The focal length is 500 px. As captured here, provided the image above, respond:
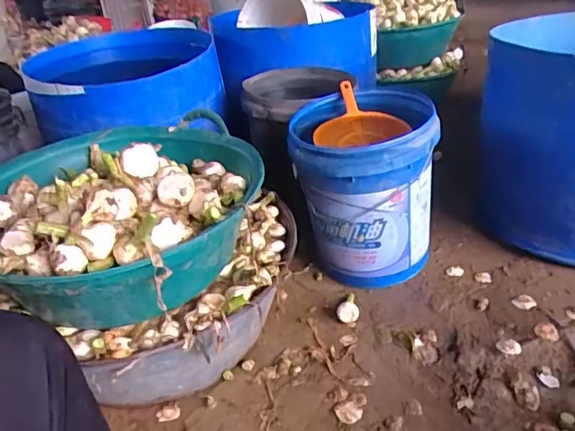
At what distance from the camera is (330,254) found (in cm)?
117.5

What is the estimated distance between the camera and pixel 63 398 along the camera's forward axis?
0.447 m

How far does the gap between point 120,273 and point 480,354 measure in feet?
2.283

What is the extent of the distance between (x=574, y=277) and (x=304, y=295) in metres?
0.617

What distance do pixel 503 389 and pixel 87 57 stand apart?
1.944 m

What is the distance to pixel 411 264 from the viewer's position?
3.869ft

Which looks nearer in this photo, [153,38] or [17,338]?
[17,338]

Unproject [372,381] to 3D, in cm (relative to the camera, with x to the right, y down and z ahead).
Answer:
(16.1, 31.8, 95.0)

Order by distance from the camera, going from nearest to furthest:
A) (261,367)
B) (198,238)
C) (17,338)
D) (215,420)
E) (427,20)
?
(17,338)
(198,238)
(215,420)
(261,367)
(427,20)

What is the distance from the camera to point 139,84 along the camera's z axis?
4.310 feet

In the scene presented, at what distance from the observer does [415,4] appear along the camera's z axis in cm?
219.3

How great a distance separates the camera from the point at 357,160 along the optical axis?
980 mm

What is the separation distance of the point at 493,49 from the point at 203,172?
2.654 ft

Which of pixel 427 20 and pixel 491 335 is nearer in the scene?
pixel 491 335

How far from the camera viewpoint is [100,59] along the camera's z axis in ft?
6.702

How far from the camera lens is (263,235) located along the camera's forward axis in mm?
1053

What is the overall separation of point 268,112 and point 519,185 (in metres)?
0.669

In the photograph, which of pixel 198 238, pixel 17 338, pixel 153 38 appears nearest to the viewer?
pixel 17 338

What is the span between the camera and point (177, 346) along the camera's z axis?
77.6 cm

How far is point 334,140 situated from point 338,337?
0.426m

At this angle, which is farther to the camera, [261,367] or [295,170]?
[295,170]

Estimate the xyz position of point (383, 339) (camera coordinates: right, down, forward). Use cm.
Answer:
(20.2, 26.2, 104.9)

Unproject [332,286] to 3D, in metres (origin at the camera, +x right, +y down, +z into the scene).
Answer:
(0.111, 0.176, 1.231)
